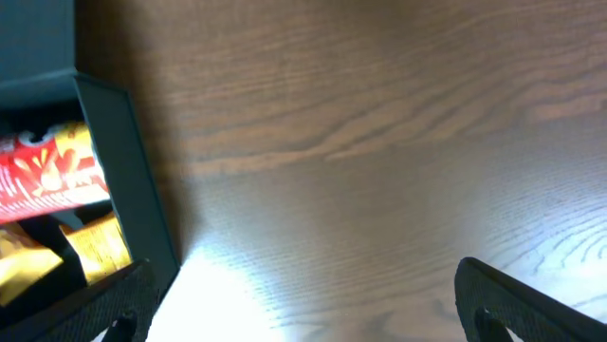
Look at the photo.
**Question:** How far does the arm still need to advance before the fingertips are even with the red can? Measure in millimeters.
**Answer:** 125

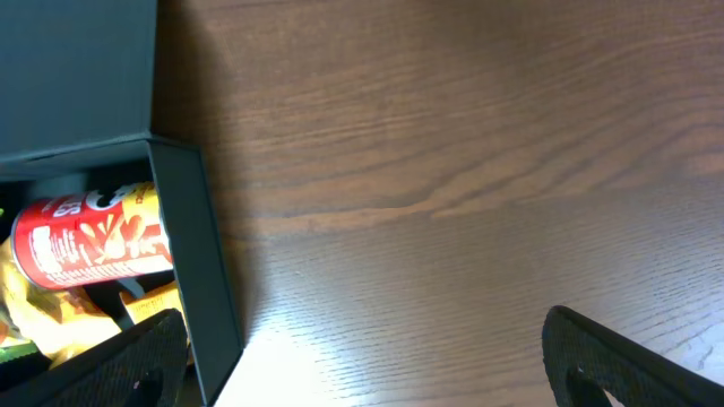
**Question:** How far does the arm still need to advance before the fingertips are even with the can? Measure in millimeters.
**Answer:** 115

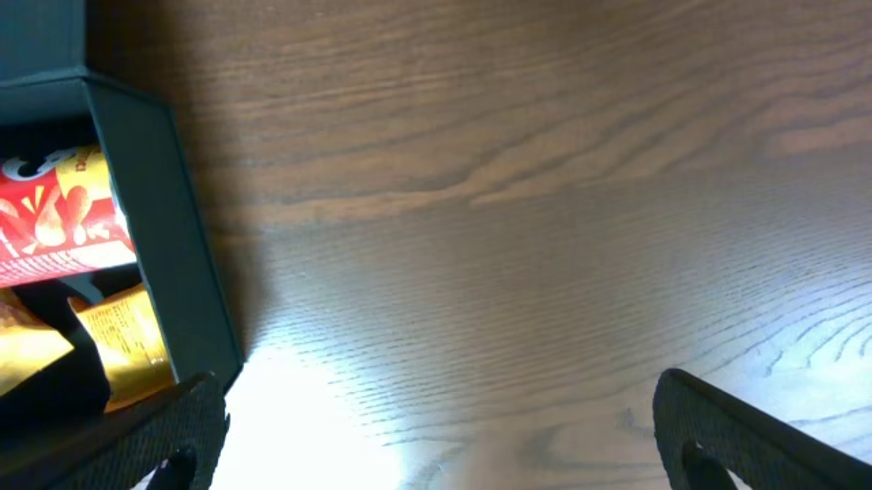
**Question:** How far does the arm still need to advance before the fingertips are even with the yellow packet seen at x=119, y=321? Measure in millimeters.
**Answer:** 125

